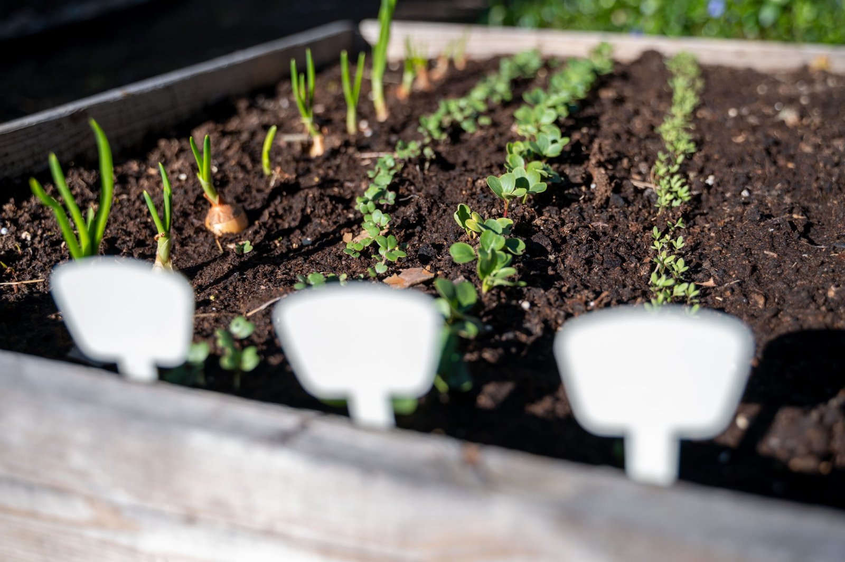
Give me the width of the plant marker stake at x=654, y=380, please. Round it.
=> 6 centimetres
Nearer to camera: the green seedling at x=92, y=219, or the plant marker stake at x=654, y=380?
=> the plant marker stake
